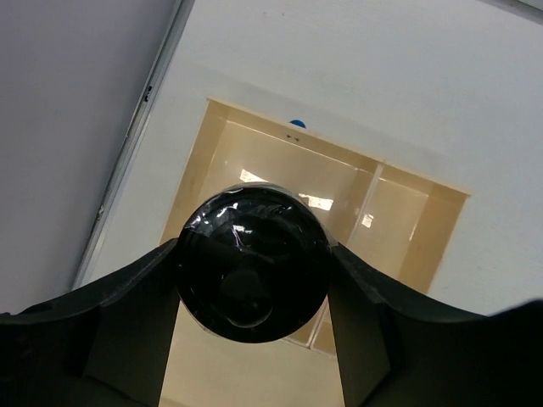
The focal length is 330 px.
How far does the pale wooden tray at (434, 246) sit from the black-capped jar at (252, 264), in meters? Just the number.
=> 0.223
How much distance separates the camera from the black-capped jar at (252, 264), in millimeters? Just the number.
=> 114
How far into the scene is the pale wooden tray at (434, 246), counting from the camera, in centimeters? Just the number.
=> 28.1
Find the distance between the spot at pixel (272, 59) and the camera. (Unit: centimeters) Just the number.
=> 33.4
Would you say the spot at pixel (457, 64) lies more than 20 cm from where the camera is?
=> Yes.
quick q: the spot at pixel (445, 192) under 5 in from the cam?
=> No.
